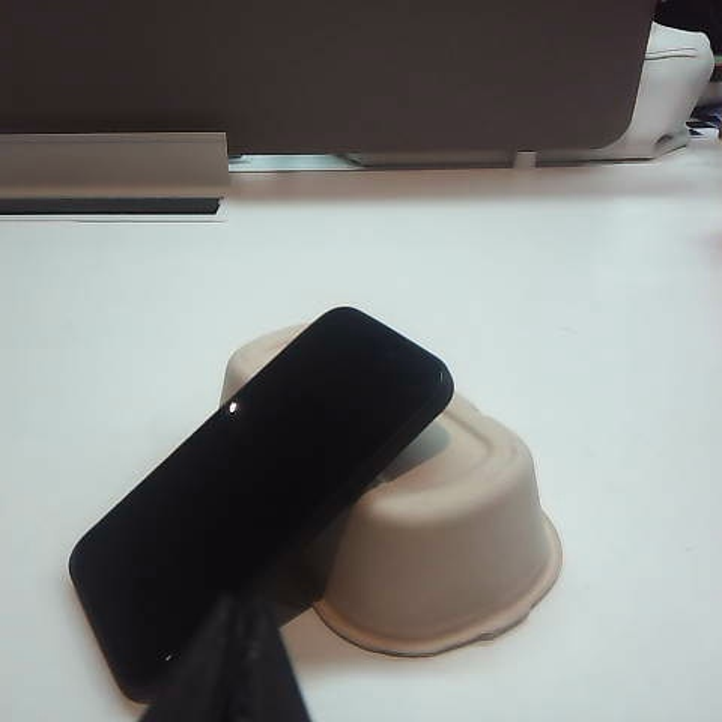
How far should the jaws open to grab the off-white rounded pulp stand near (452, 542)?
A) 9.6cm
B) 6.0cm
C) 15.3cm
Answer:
A)
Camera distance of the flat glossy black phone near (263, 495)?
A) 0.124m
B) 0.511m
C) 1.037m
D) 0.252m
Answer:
D)
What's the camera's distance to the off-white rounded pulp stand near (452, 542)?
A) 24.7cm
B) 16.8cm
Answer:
A)
